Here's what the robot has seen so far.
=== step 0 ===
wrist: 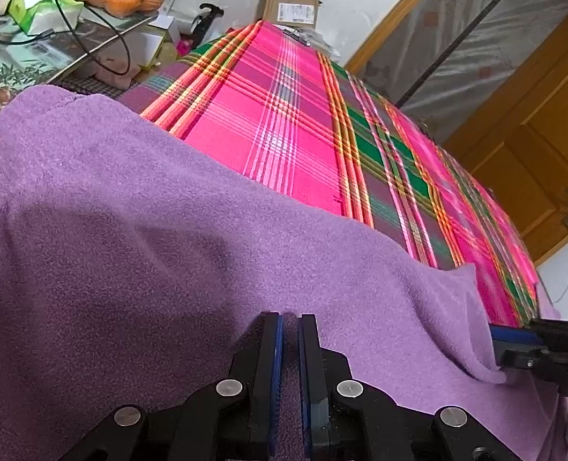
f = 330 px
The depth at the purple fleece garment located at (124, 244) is 9.8 cm.
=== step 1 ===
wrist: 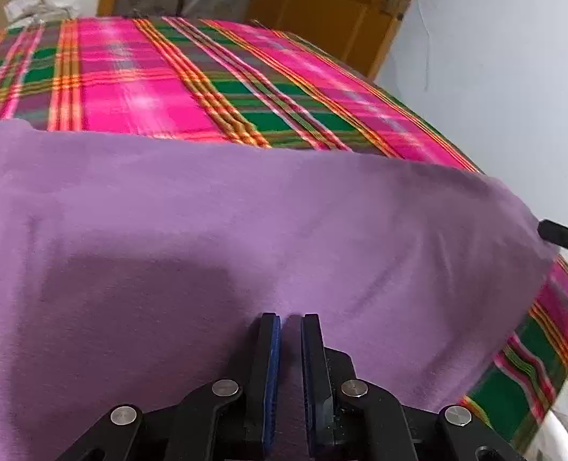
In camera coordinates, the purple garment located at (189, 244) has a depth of 14.4 cm.
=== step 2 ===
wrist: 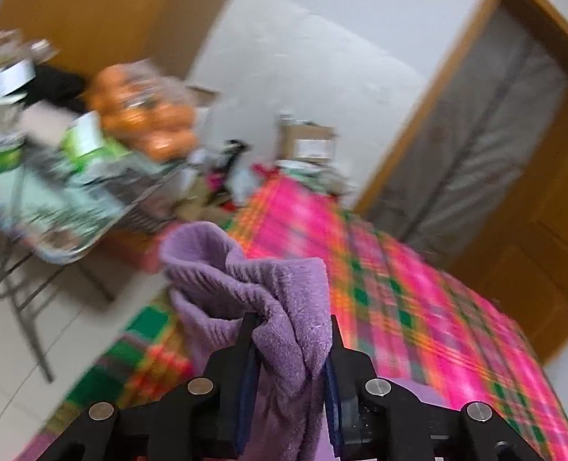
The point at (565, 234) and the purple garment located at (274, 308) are 153.4 cm apart.
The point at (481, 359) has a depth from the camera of 44.5 cm.
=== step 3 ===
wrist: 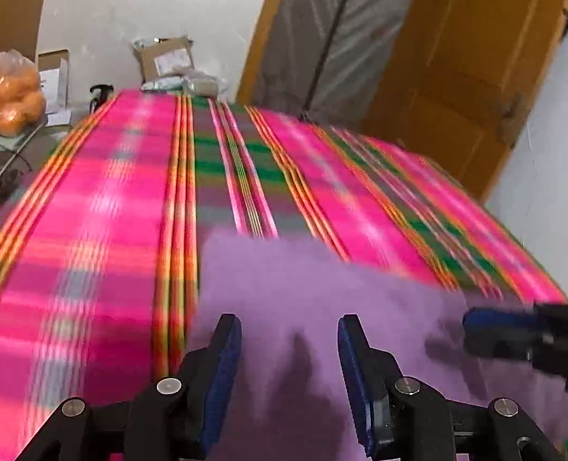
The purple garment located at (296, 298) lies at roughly 20.4 cm from the camera.
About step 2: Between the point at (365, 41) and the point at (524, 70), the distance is 104.9 cm.
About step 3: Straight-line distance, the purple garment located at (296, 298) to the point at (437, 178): 57.3 cm.
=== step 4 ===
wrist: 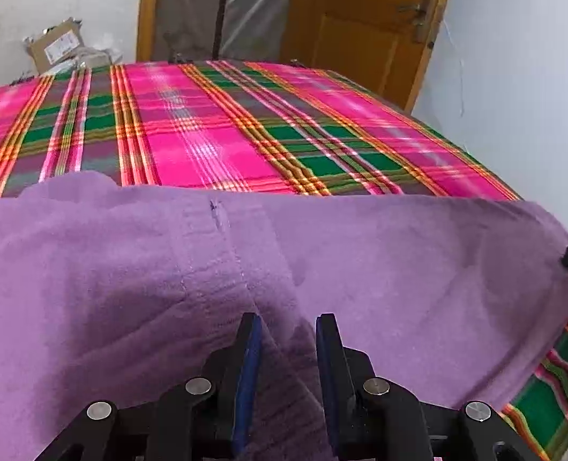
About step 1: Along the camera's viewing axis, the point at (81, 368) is 9.3 cm out.
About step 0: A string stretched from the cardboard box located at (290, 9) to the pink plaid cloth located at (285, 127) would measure 101.4 cm.
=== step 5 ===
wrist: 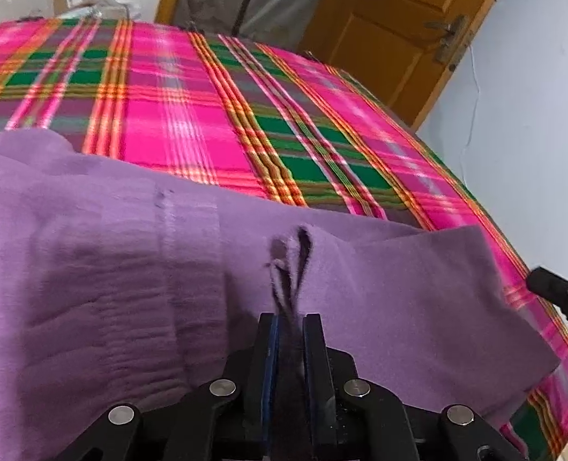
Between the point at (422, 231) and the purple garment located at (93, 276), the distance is 22.4 cm.
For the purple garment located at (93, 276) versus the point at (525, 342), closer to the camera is the purple garment located at (93, 276).
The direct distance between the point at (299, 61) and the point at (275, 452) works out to 63.1 cm.
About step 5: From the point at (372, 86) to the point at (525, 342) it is 116.0 cm.
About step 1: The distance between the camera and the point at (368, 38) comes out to 92.2 cm.
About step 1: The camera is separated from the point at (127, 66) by 29.5 cm.
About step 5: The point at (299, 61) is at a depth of 58.1 cm.
